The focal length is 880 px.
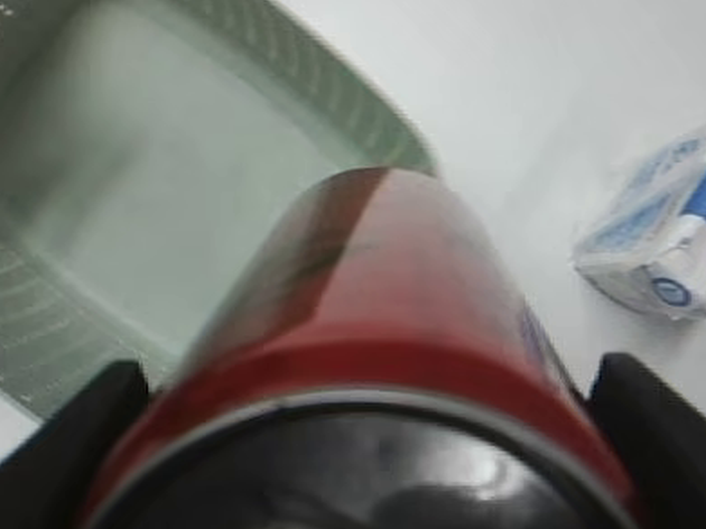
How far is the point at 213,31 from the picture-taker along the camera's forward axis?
0.384m

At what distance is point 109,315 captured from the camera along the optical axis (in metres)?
0.391

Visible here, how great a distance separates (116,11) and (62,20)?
0.90 inches

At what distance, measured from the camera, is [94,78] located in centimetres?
39.1

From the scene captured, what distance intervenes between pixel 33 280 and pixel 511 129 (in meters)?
0.219

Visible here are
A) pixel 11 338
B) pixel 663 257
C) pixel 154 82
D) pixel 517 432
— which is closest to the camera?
pixel 517 432

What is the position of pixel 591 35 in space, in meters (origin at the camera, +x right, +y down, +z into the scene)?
(0.109, -0.105, 0.401)

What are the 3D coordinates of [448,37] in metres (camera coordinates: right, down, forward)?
(0.044, -0.105, 0.404)

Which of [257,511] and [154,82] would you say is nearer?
[257,511]

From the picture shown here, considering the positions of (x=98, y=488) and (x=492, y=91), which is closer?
(x=98, y=488)

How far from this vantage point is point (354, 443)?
7.2 centimetres

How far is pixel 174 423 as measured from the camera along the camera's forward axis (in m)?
0.077

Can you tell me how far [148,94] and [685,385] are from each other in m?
0.271

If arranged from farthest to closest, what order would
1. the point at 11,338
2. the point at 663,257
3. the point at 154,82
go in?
the point at 154,82 → the point at 11,338 → the point at 663,257

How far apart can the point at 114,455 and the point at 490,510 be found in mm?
35

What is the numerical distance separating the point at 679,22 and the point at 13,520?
1.274 feet

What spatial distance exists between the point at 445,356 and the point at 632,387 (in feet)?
0.125

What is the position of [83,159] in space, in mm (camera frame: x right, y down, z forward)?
(-118, -46, 392)

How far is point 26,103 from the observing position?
392 mm

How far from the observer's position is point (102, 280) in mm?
393

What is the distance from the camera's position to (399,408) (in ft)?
0.237

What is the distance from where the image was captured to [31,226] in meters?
0.391

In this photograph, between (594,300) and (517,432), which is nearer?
(517,432)
